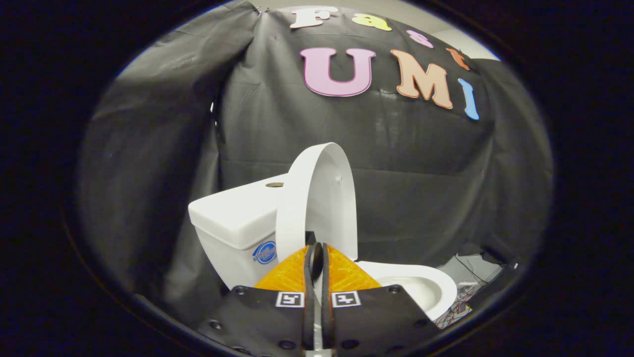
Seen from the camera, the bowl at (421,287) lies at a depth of 32.9cm.
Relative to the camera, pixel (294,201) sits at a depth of 13.5cm.
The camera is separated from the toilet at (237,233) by 13.9cm.
